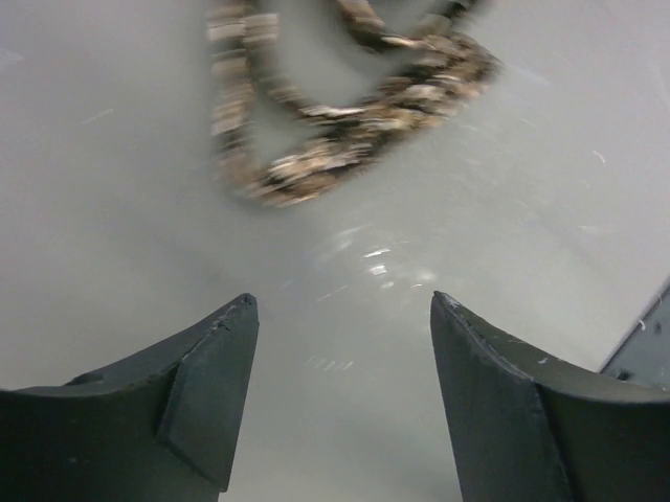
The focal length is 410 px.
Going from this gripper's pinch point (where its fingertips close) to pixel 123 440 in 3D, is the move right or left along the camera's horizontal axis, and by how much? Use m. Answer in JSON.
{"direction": "left", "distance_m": 0.034}

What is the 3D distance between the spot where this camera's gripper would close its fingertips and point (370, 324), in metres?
0.131

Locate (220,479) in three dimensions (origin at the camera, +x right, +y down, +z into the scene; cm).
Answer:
(-3.2, 6.0, 10.7)

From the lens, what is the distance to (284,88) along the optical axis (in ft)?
0.844

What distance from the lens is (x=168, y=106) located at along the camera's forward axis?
25.0 centimetres

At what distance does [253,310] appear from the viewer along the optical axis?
0.147 meters

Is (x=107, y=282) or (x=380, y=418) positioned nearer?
(x=107, y=282)

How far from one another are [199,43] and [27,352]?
0.719 ft

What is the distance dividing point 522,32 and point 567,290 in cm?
18.0

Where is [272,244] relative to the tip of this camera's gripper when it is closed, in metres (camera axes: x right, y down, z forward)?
(-0.044, -0.024, 0.114)

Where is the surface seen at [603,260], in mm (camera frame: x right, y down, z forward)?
(189, 7, 291)

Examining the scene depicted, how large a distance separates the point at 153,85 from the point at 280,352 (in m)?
0.186

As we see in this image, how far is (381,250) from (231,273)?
9.8 centimetres

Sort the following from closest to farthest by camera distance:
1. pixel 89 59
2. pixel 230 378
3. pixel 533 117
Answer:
pixel 230 378, pixel 89 59, pixel 533 117

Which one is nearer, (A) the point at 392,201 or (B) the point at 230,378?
(B) the point at 230,378

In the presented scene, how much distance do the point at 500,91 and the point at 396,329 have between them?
17.6 cm

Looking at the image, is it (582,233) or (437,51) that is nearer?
(437,51)

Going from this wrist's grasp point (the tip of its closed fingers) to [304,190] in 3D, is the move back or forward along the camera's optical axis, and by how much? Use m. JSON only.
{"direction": "forward", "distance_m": 0.112}

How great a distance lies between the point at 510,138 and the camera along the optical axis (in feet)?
0.908

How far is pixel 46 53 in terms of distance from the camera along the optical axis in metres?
0.240

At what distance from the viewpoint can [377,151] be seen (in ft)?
0.871

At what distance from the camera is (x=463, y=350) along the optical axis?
4.22 inches

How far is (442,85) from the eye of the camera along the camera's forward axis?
0.267m

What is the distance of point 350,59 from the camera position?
26.1 cm

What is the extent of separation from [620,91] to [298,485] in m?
0.354

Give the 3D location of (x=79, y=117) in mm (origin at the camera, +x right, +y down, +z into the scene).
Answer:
(-158, -81, 245)

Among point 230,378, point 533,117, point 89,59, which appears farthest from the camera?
point 533,117
